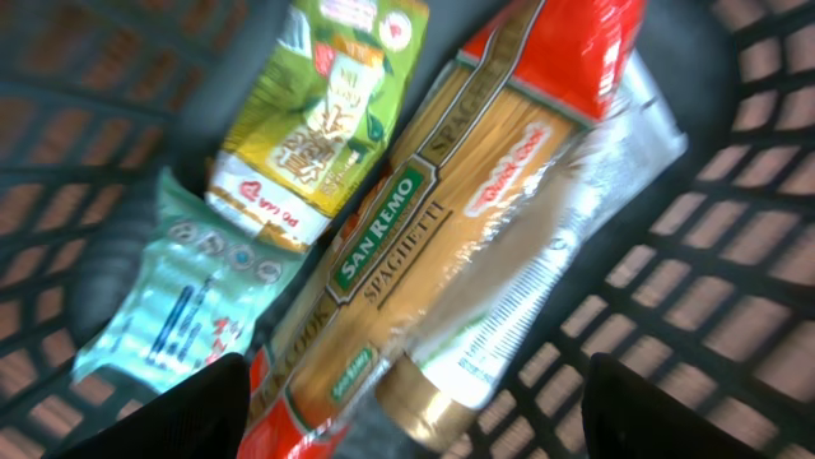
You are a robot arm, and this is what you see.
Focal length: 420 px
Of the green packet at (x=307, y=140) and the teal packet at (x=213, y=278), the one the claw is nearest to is the green packet.
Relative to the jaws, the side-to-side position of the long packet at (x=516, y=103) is 48 mm to the right.
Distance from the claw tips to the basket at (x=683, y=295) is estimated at 152 mm.
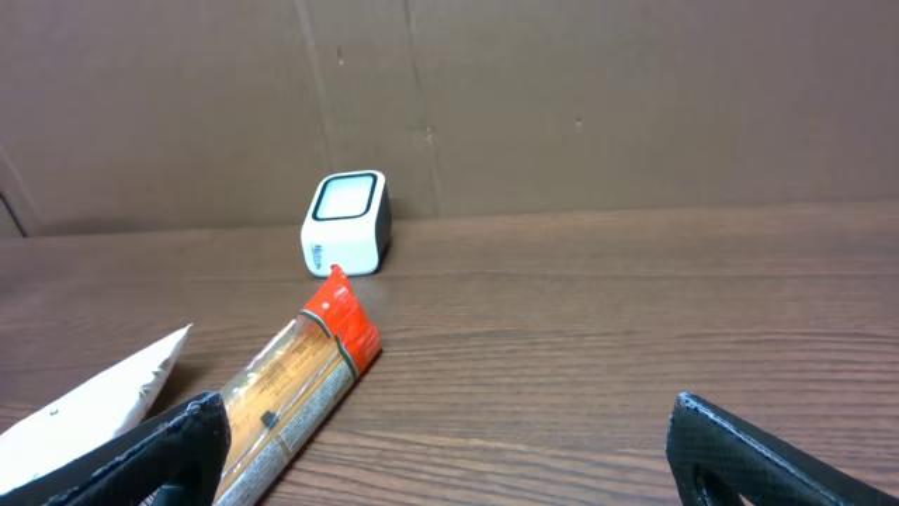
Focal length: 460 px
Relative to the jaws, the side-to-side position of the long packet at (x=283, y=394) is 107 mm to the left.
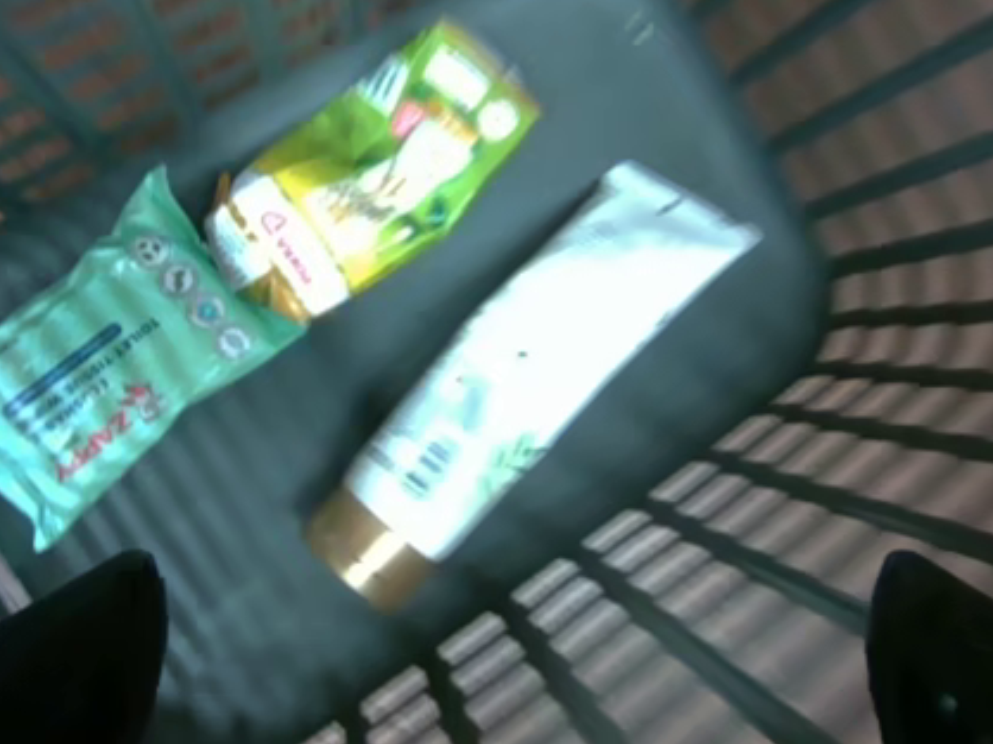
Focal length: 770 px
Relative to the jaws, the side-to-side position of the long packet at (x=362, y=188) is 55 mm to the left.
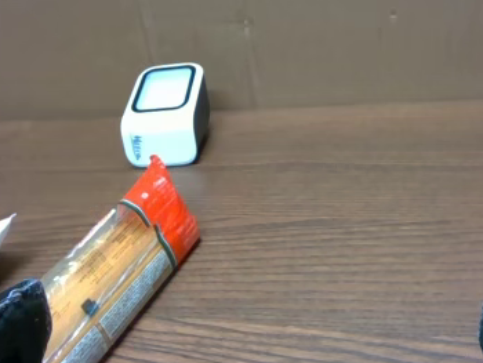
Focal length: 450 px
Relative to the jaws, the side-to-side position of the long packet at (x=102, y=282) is 107 mm to the left.
